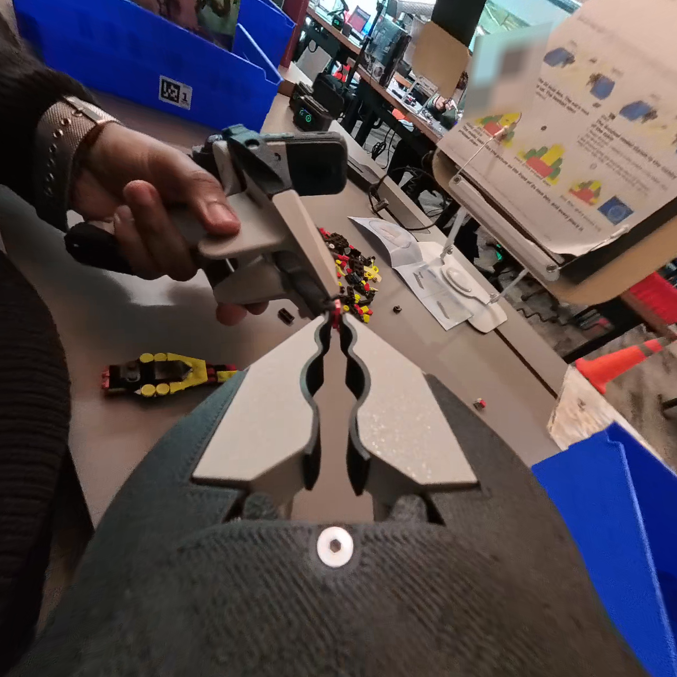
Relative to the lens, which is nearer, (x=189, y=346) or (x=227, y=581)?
(x=227, y=581)

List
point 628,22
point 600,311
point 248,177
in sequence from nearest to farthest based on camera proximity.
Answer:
point 248,177 → point 628,22 → point 600,311

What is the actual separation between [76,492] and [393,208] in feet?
2.280

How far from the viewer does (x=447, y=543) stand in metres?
0.050

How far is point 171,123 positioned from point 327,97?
410 millimetres

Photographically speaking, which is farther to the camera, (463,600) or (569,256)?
(569,256)

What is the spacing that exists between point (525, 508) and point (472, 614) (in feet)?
0.084

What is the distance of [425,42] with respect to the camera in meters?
1.674

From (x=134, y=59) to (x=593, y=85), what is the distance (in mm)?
594

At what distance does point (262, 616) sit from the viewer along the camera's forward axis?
0.137ft

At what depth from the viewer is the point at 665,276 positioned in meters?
1.563

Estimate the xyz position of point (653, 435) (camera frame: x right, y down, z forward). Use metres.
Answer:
(2.831, 0.868, 2.663)

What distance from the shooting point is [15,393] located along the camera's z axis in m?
0.136

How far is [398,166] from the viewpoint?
7.518ft

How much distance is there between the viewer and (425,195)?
9.686ft

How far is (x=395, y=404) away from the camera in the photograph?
0.083m

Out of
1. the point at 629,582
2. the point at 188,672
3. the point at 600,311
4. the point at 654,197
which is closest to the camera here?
the point at 188,672

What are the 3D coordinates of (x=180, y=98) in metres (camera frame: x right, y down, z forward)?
(-0.223, -0.340, 0.423)

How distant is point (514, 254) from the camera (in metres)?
0.436

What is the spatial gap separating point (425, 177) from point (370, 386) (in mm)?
2166

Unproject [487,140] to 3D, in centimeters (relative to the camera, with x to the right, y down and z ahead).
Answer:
(22.3, -29.6, 44.7)

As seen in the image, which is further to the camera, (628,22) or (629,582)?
(628,22)

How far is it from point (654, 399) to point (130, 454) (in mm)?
4858
